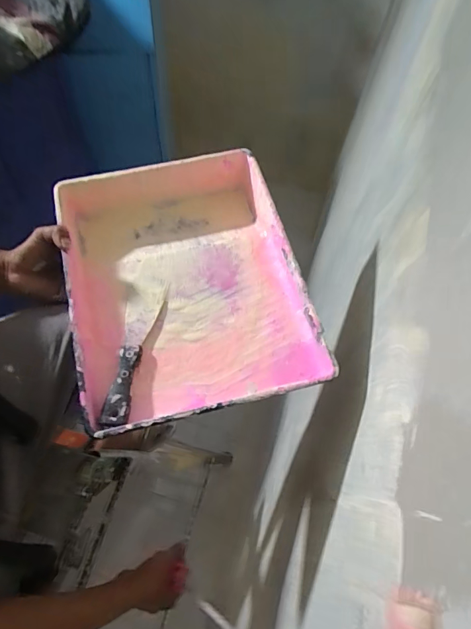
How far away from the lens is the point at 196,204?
0.638 m

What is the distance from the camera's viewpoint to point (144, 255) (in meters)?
0.563

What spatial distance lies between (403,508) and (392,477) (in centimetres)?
3.8

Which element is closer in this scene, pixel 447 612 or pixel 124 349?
pixel 447 612

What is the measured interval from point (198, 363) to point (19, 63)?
87.2 cm

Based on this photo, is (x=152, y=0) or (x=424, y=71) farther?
(x=152, y=0)

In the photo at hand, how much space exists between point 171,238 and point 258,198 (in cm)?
14.2

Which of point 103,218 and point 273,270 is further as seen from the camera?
point 103,218

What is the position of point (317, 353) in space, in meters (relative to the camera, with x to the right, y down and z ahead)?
(0.098, 0.047, 0.488)

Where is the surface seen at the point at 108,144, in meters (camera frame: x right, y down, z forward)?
(-0.453, -0.609, 1.452)

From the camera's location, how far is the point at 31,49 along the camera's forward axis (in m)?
0.924

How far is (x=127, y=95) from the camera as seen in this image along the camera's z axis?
4.564 feet

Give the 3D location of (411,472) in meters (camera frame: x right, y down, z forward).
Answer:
(0.128, 0.115, 0.296)

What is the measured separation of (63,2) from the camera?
1009 mm

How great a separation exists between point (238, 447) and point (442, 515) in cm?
207.4

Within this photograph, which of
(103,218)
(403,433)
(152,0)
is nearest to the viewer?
(403,433)

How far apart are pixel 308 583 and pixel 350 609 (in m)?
0.158

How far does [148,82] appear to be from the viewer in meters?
1.378

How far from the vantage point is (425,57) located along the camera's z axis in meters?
1.032

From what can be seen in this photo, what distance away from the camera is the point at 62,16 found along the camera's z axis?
1.013 meters

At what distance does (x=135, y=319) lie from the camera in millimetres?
501

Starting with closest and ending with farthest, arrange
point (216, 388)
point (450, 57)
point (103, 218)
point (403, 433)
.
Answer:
point (403, 433)
point (216, 388)
point (103, 218)
point (450, 57)

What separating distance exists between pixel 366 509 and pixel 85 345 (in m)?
0.341
